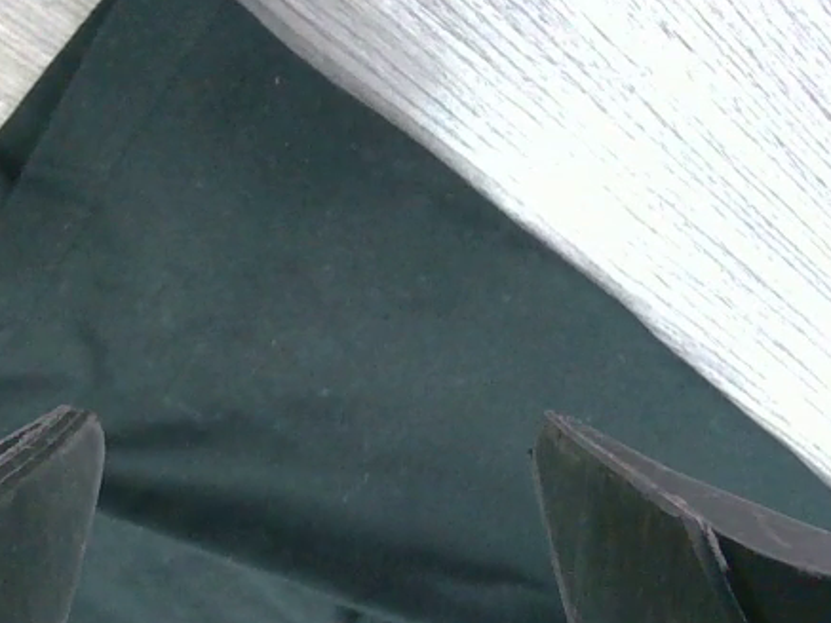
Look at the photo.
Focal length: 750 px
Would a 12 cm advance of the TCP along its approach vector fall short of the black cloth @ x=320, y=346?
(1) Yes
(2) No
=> (2)
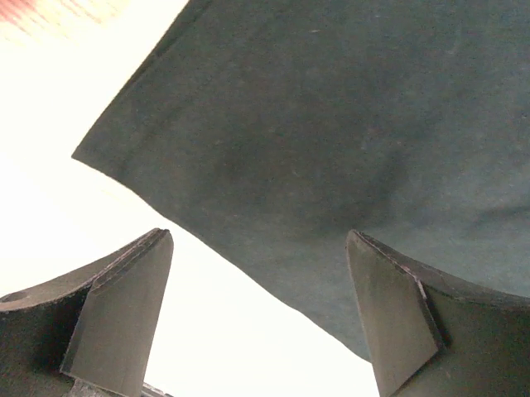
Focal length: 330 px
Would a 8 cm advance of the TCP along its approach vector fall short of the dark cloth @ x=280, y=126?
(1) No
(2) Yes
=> (1)
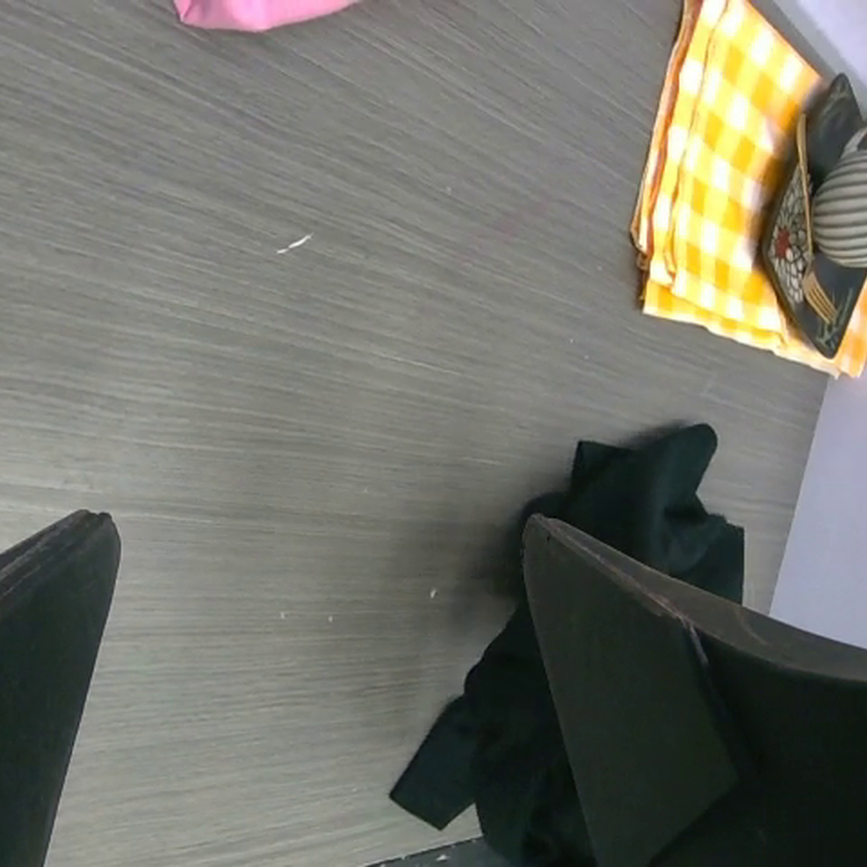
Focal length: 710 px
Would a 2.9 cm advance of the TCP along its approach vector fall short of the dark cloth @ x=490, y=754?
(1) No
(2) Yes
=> (2)
